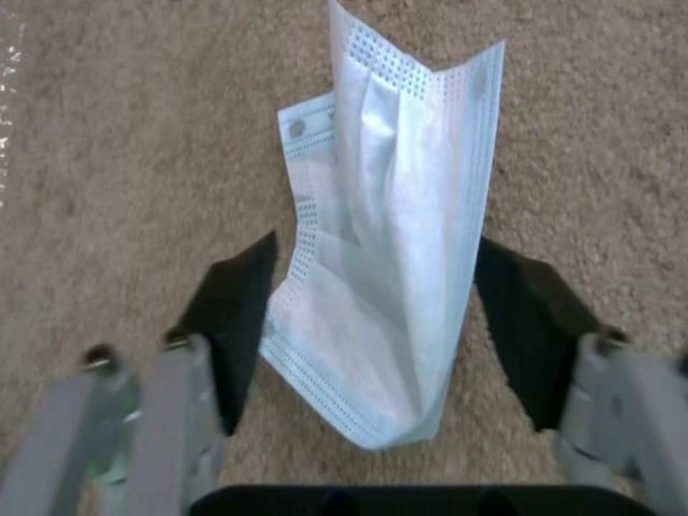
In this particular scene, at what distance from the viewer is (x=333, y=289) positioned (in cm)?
14.2

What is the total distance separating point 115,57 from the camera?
7.56 inches

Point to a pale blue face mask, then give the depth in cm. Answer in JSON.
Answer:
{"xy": [387, 272], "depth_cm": 11.6}

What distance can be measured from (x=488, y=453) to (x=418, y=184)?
0.287ft

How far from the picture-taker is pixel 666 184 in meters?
0.134

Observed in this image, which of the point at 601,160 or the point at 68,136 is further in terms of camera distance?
the point at 68,136

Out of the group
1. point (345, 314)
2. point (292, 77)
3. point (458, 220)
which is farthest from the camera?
point (292, 77)

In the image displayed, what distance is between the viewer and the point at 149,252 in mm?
176

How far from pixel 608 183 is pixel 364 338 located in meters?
0.108

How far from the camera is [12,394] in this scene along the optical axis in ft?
0.602

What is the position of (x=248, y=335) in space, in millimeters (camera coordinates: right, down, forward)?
(-26, 16, 94)

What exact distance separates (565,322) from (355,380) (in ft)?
0.227

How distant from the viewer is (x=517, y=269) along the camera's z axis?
9.7 cm

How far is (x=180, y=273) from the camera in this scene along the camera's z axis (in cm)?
17.1

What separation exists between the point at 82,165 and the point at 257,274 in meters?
0.152

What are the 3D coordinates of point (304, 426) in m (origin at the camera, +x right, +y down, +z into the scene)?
(-0.018, 0.055, 0.152)

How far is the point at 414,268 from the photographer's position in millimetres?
105

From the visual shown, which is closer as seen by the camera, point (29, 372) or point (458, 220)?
point (458, 220)
